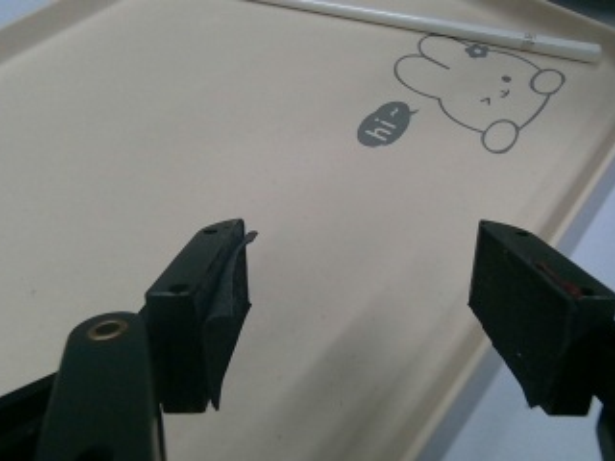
Estimate how far from the lens the chopstick at x=450, y=29 is. (in millimetres) Just the number.
256
Is the spot at pixel x=360, y=375 in excess of 100 millimeters from the lens? Return a boolean.
true
Out of the spot at pixel x=287, y=267 and the spot at pixel x=37, y=98, which one is the farther away?
spot at pixel x=37, y=98
Is the distance from the camera to the spot at pixel x=400, y=223 greater than the distance to the spot at pixel x=456, y=106? Return a boolean.
false
how far is the spot at pixel x=360, y=375 from the chopstick at x=450, y=29 in real life
(in millimetres) Just the number.
215
